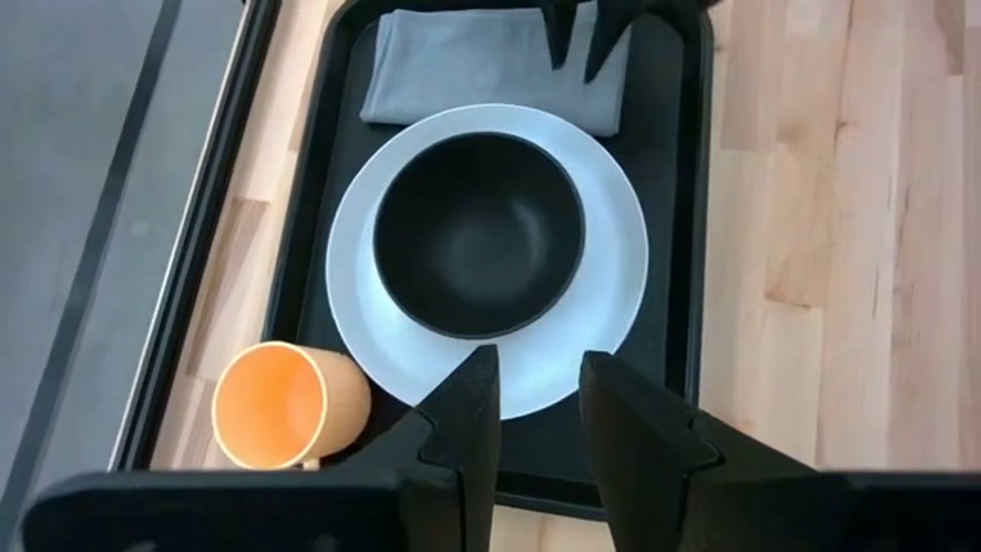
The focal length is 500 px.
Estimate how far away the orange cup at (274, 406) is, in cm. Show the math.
Actual size ~ 11.1 cm
Edges: (214, 395), (366, 424)
Size in pixels = sqrt((366 - 214)**2 + (424 - 395)**2) = 155 px
Distance = focal length * actual size / size in pixels = 500 * 11.1 / 155 = 35.8 cm
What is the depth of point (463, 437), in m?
0.066
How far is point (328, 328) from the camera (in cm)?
43.3
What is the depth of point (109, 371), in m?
1.498
